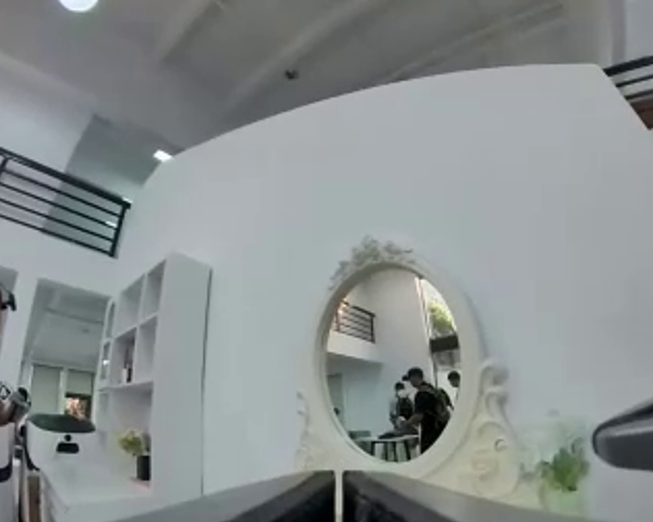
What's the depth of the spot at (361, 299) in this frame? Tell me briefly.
Somewhere near 0.996 m.
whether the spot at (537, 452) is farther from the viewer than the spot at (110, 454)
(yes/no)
no
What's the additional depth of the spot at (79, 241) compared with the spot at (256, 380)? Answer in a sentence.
The spot at (79, 241) is 1.919 m farther back.
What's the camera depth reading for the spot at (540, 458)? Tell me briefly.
0.495 m or so.
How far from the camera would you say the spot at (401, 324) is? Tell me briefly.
0.881 m or so.
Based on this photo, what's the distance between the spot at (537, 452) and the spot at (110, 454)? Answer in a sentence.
It's about 2.075 m.
